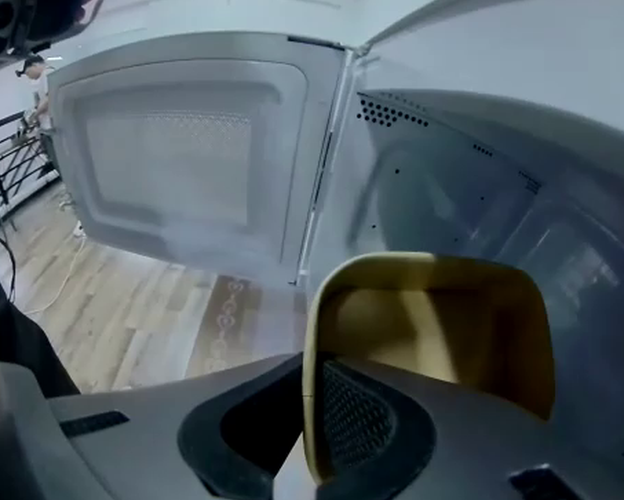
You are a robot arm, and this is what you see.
Question: From where the camera is, is point (466, 339) the more distant one compared to point (314, 376)?
Answer: yep

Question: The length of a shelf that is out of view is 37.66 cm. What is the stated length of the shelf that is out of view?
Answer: The stated length of the shelf is 37.66 cm.

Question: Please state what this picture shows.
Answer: The picture shows a gripper holding a yellowish-brown container near the open interior of a microwave oven.

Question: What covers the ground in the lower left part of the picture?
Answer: Light wood-look flooring

Question: Give me the range from the camera to point (177, 313). Give it in cm. Number only.
Answer: 92.3

Question: i need the depth for the container at pixel (434, 323)
Give it in cm. Number only.
Answer: 12.5

Question: camera to point (467, 321) distance pls
Give it in cm. Number only.
Answer: 12.5

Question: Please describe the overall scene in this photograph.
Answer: A gripper holds a yellowish-brown, open container by its edge in front of an open microwave oven. The appliance's door is swung out to the left, and its interior has groups of small perforations. A person and light wood-look flooring are visible in the background at the left.

